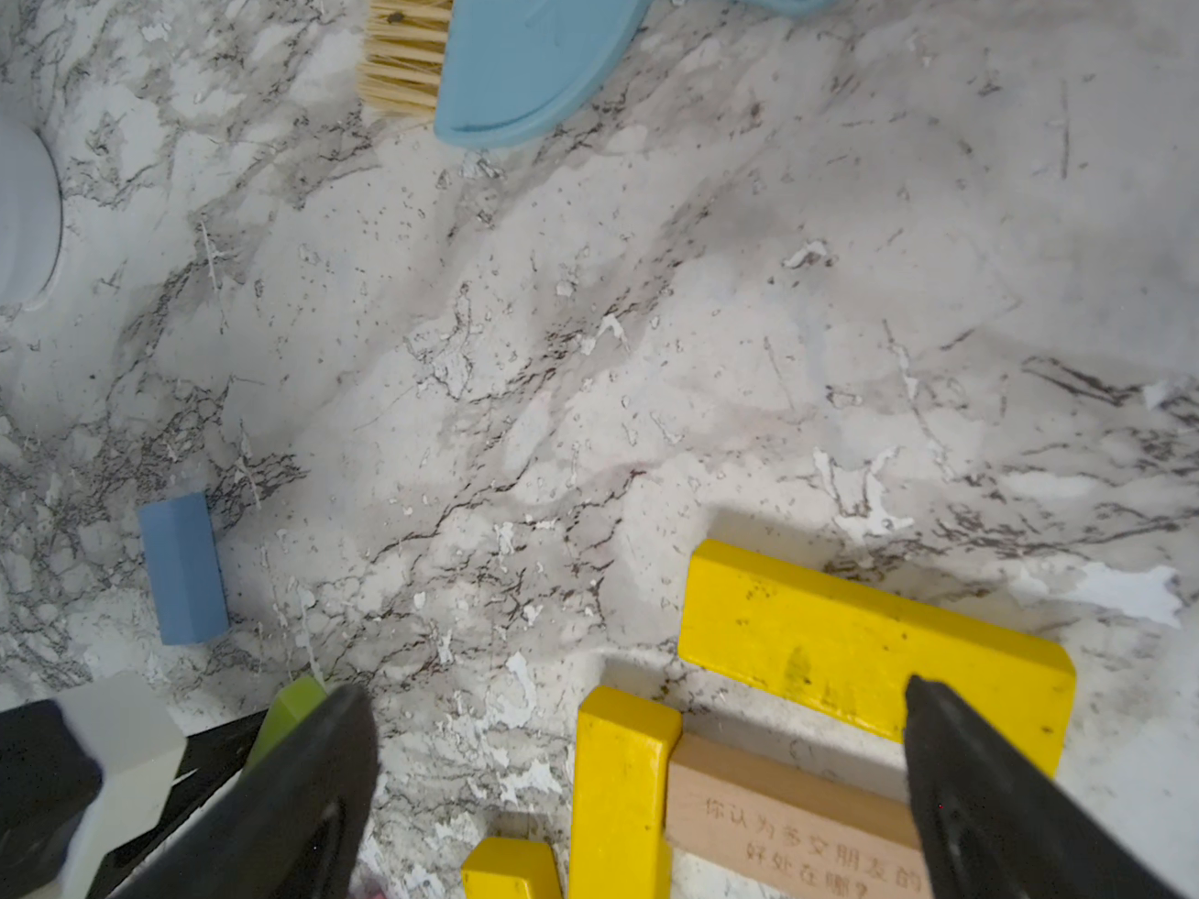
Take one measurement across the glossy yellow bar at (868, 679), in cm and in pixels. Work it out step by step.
True size ~ 3.3 cm
Edge pixels: (854, 727), (894, 595)
Size in pixels = sqrt((894 - 854)**2 + (727 - 595)**2) = 138 px
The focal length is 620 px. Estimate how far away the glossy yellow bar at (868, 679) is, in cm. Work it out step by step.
Depth = focal length * true size / size in pixels = 620 * 3.3 / 138 = 14.8 cm
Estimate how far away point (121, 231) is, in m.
0.297
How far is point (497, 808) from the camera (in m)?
0.225
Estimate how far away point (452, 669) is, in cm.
22.9
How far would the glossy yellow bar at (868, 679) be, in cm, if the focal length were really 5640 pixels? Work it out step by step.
Depth = focal length * true size / size in pixels = 5640 * 3.3 / 138 = 134.9 cm
